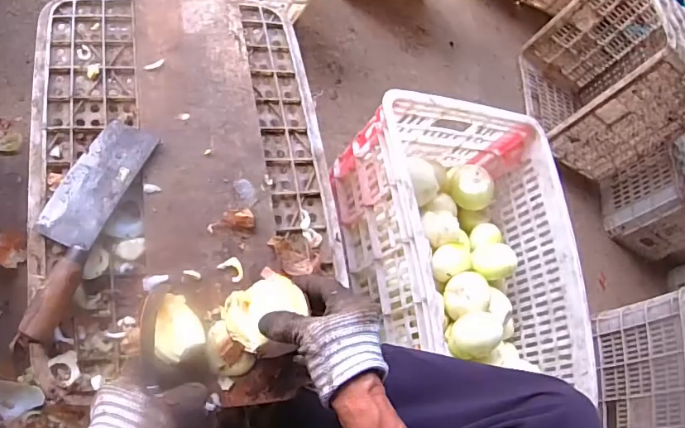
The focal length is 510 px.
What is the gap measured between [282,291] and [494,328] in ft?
1.50

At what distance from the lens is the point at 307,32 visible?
1098 millimetres

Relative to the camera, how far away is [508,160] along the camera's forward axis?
92.7 centimetres

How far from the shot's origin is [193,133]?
542mm

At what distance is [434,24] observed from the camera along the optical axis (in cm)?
130.5

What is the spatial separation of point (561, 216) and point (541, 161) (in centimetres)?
10.4

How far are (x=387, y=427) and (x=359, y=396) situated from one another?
3.5 centimetres

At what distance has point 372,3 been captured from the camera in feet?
3.99

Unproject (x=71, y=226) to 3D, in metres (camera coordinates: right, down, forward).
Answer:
(-0.262, 0.011, 0.448)

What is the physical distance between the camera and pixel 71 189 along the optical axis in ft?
1.54

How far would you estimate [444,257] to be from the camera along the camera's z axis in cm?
83.4

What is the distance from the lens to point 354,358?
40.6 centimetres

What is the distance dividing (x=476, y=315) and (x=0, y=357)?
71.9 centimetres

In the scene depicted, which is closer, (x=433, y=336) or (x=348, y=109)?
(x=433, y=336)

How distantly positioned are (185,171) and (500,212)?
65.9 centimetres

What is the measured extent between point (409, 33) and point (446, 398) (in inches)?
38.50

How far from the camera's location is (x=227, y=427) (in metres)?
0.69

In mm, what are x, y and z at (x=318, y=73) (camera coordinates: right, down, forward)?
(-42, -297, 1070)

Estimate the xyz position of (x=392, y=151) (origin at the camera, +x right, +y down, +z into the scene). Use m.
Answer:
(0.071, -0.083, 0.697)
